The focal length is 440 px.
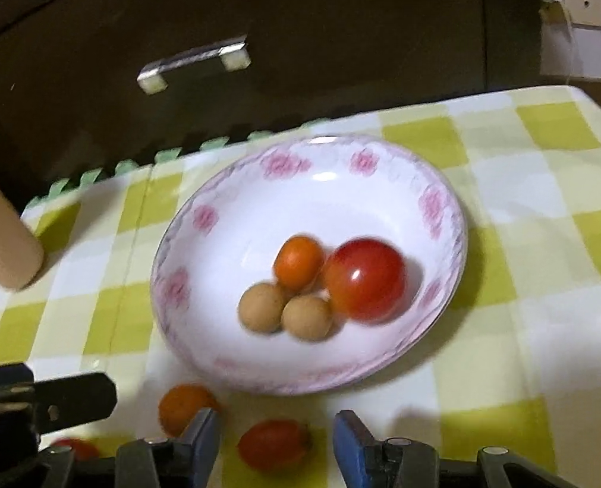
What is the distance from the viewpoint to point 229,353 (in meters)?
0.231

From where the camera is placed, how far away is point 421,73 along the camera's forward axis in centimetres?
33.0

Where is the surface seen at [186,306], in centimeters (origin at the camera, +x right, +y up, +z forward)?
(-6.7, -3.6, 25.4)

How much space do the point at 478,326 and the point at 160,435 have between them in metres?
0.186

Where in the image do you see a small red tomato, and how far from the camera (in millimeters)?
(274, 444), 187 millimeters

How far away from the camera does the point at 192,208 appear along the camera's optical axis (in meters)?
0.292

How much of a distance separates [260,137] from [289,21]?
10.8 centimetres

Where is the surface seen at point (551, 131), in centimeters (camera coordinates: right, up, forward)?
(19.1, 9.3, 29.3)

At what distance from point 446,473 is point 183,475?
0.196 ft

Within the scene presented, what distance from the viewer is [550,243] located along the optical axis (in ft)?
0.788

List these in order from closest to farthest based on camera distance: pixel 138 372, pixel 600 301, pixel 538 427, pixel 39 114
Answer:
pixel 538 427
pixel 600 301
pixel 138 372
pixel 39 114

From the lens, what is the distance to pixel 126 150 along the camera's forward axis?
0.401 meters

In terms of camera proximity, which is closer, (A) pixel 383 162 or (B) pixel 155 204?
(A) pixel 383 162

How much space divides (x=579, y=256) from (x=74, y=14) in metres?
0.401

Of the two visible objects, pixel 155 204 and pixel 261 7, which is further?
pixel 155 204

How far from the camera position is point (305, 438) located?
18.9cm

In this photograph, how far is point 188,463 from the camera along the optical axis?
0.301ft

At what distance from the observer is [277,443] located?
0.613 feet
